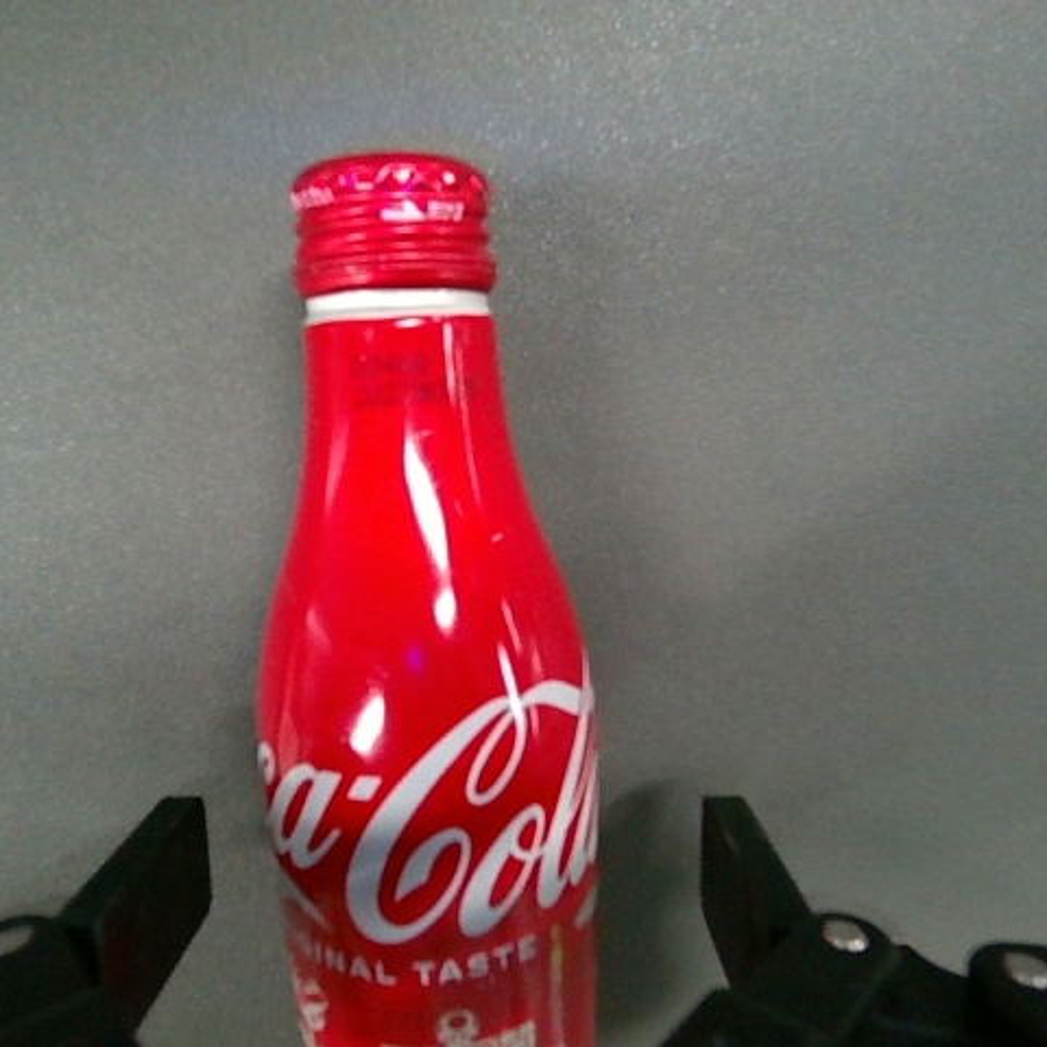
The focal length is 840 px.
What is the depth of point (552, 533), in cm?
15.5
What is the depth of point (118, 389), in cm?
14.4
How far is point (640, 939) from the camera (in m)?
0.171
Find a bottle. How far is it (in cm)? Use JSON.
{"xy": [428, 703], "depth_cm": 11.1}
